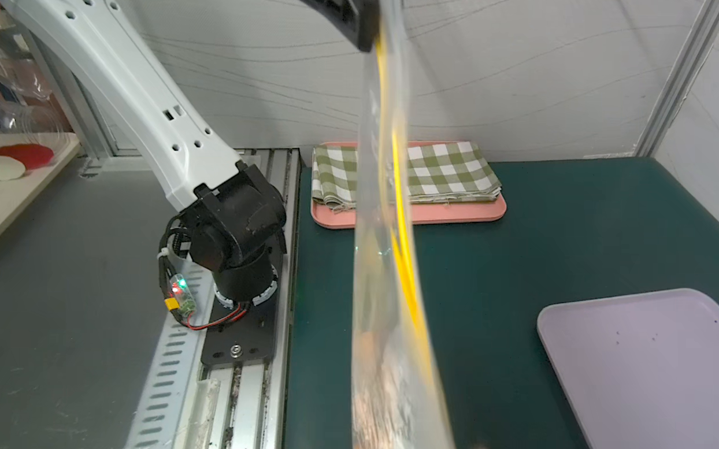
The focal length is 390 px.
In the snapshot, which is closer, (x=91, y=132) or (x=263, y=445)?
(x=263, y=445)

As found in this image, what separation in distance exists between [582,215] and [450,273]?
283 mm

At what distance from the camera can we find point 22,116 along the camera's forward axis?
70.2cm

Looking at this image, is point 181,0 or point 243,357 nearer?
point 243,357

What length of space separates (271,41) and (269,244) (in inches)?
11.97

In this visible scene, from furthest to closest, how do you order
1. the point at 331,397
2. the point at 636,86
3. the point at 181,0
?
the point at 636,86
the point at 181,0
the point at 331,397

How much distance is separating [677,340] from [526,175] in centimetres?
37.2

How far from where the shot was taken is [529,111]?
0.721 meters

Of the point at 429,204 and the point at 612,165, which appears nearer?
the point at 429,204

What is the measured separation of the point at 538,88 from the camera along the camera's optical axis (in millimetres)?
698

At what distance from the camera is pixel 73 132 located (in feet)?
2.401

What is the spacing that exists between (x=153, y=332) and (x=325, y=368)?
194mm

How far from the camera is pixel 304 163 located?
29.84 inches

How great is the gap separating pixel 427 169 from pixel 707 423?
0.512m

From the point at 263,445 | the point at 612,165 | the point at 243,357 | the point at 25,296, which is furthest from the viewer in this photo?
the point at 612,165

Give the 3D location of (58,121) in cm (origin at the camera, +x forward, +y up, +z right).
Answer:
(72.4, 14.4, -45.9)

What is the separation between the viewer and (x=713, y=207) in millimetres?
618

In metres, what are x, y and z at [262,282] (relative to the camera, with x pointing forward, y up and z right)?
(0.462, -0.062, -0.104)

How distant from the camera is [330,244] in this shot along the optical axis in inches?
22.61

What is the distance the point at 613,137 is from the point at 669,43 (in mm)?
176

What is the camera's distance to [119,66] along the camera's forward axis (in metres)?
0.381

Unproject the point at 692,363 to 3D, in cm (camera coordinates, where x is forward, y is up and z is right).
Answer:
(40.1, -15.9, 40.8)

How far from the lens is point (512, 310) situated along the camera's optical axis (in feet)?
1.560
